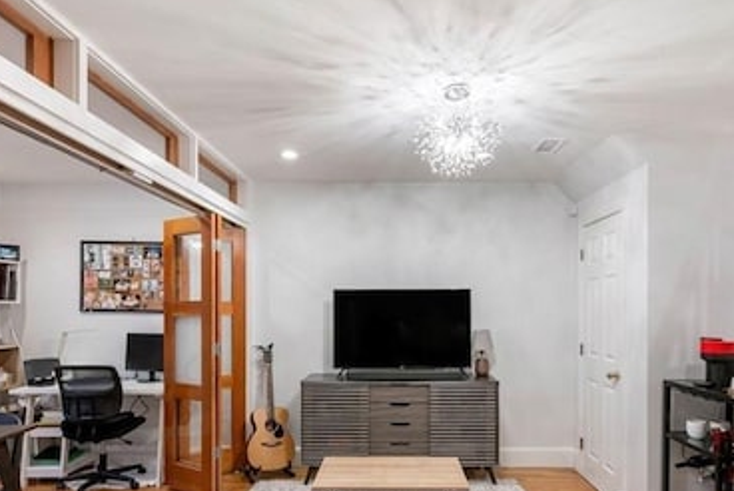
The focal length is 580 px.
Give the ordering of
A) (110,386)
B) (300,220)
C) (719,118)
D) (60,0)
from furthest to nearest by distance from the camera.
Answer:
(300,220) > (110,386) > (719,118) > (60,0)

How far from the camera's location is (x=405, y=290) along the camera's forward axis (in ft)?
16.2

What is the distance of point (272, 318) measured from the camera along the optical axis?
5084 millimetres

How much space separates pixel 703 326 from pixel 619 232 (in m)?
0.88

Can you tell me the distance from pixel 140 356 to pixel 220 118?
250 cm

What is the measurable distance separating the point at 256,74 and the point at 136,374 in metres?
3.26

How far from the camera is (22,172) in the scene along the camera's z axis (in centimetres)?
495

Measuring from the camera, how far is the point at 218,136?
386 centimetres

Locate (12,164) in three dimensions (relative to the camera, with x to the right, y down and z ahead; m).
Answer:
(-2.74, -0.60, 4.71)

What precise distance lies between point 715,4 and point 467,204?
3.00 metres

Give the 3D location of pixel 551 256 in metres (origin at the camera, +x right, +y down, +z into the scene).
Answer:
(1.60, 0.11, 5.01)

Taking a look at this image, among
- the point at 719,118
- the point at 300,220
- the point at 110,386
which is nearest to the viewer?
the point at 719,118

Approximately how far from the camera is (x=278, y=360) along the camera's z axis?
5.04m

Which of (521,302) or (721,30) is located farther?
(521,302)

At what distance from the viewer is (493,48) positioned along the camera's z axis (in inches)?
100

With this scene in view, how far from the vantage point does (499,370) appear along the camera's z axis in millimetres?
4926

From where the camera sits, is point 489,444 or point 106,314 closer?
point 489,444

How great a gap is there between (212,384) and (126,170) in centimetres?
174

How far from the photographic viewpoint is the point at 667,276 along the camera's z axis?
3700 mm

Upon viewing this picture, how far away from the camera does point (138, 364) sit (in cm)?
497

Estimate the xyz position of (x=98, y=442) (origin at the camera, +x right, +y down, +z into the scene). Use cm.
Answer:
(-205, 151, 438)

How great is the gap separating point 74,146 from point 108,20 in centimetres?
54
